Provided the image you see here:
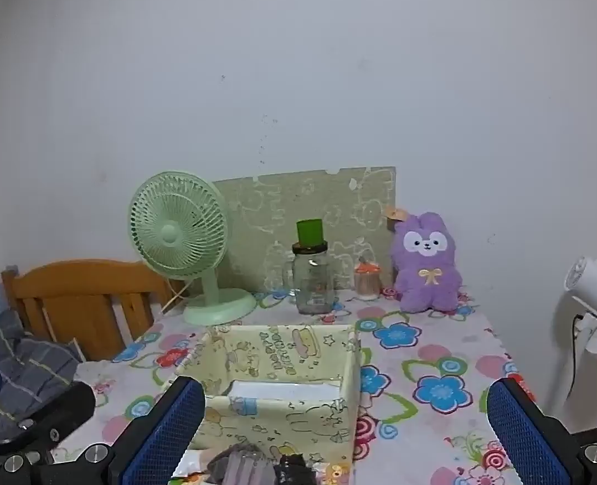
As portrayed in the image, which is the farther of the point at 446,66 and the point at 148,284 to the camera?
the point at 148,284

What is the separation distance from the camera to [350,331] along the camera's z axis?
405 mm

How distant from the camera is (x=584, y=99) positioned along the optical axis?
1.914ft

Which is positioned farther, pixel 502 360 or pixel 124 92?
pixel 124 92

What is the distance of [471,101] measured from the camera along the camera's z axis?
0.664 meters

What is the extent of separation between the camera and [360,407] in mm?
394

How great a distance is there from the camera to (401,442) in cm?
32.1

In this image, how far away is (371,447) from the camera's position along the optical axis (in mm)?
322

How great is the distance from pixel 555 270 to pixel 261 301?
0.757 meters

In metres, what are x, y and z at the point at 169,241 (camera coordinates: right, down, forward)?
(-0.245, -0.007, 0.614)

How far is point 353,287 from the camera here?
80.8 centimetres

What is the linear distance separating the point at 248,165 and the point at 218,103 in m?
0.180

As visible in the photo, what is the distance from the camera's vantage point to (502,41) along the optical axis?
0.607 meters

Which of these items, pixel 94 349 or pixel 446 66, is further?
pixel 94 349

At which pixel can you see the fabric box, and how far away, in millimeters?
(281, 402), 285 millimeters

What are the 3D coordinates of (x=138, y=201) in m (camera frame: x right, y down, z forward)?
(-0.318, -0.086, 0.621)

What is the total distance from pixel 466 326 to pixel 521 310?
0.330 m

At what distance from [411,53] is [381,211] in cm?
38.7
